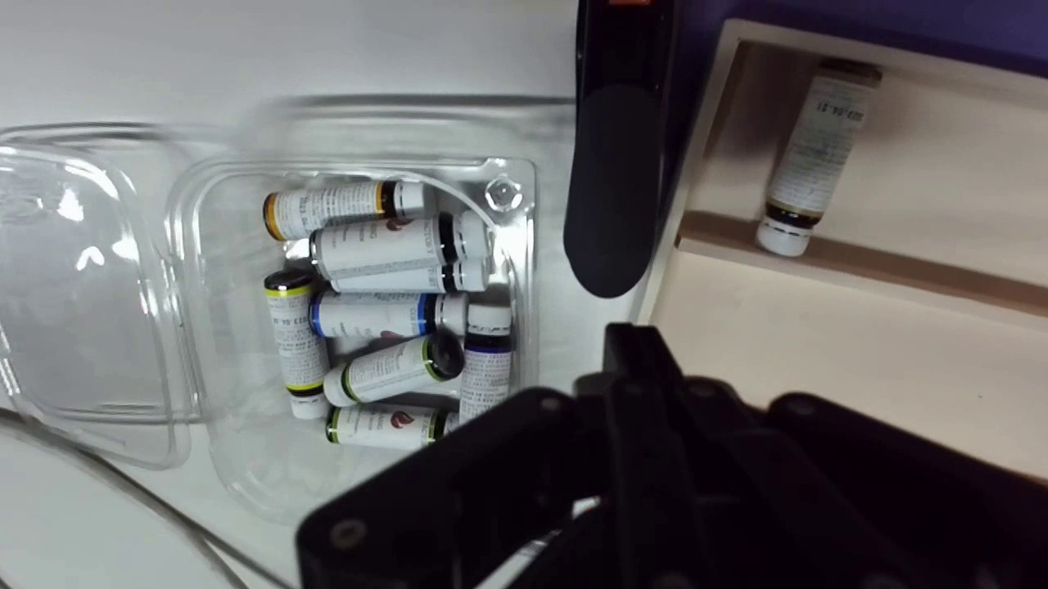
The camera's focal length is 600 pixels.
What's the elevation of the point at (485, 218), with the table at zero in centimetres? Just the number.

2.4

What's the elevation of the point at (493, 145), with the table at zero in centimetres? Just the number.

0.0

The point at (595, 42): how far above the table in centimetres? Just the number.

4.5

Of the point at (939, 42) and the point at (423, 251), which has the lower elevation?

point at (939, 42)

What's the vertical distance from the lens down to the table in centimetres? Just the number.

28.2

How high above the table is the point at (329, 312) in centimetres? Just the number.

2.0

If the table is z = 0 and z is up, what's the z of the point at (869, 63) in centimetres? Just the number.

2.0

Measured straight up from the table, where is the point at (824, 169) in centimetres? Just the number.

2.4

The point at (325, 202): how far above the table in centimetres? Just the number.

1.8

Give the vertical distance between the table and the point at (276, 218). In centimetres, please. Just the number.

1.9

